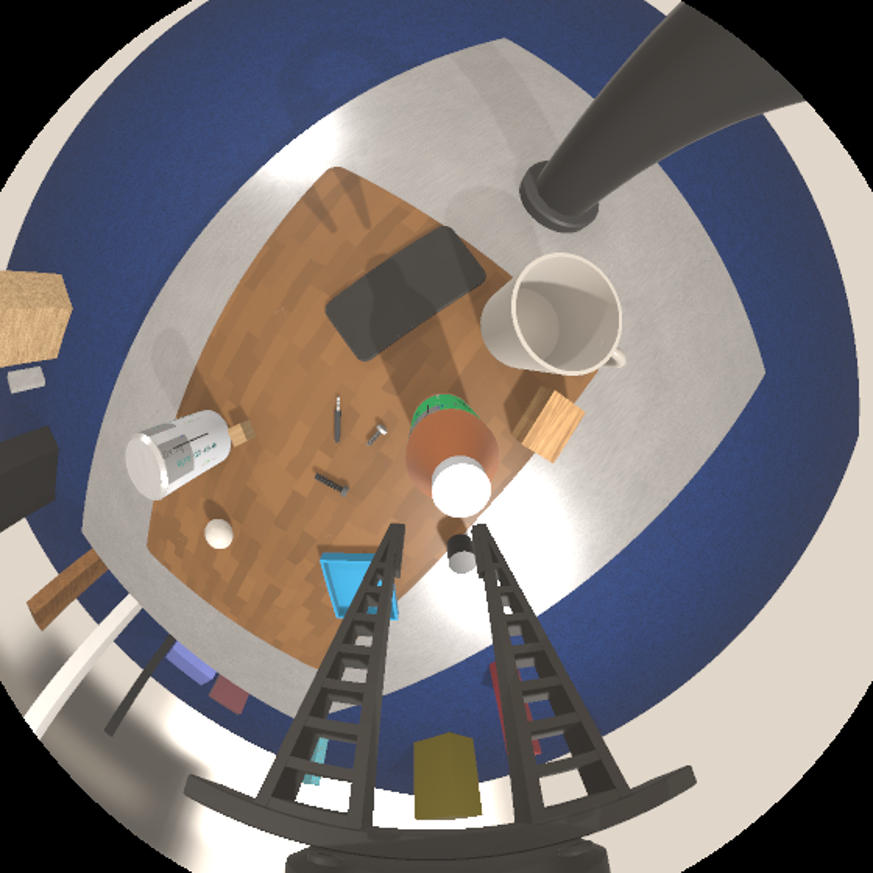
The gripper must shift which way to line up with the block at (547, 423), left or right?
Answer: right
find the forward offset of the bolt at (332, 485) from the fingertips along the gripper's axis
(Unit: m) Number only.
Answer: 0.185
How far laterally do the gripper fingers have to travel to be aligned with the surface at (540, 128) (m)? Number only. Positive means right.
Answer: 0.129
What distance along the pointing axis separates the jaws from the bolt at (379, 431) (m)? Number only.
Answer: 0.192
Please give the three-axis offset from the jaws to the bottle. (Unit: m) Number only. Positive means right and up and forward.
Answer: 0.008, 0.006, 0.071
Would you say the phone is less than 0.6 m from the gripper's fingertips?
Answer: yes
